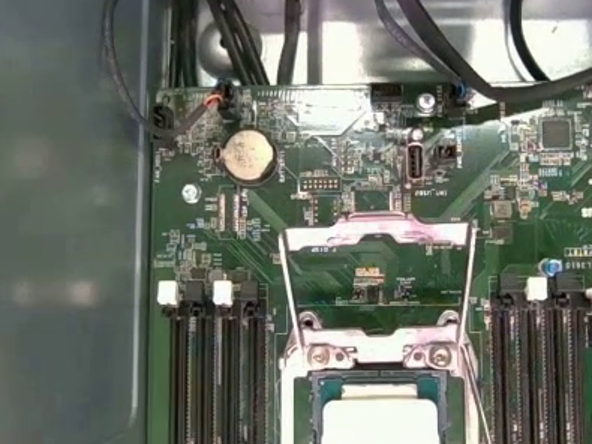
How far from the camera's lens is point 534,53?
24.8cm

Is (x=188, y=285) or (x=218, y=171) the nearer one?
(x=188, y=285)

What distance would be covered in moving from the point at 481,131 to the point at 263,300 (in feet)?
0.360

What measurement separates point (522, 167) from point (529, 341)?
68 millimetres

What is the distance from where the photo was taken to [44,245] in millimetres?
172

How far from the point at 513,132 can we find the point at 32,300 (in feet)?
0.592

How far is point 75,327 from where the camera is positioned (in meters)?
0.188

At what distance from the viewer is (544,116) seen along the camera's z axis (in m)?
0.232

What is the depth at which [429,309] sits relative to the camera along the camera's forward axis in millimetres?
227

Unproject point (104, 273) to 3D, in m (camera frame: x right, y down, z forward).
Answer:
(-0.065, 0.018, 0.209)

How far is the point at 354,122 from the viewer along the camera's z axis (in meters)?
0.241

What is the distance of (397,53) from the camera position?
257 millimetres

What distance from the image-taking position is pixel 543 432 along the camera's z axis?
0.213 meters

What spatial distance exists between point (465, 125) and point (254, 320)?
11.4cm

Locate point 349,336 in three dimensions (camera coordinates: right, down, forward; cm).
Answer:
(2.1, 4.4, 22.5)

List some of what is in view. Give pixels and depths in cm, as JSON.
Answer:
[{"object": "cover", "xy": [376, 233], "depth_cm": 23.3}, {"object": "cpu", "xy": [382, 438], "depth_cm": 21.5}]

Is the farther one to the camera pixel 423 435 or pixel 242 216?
pixel 242 216

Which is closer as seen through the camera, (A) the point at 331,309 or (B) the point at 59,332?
(B) the point at 59,332
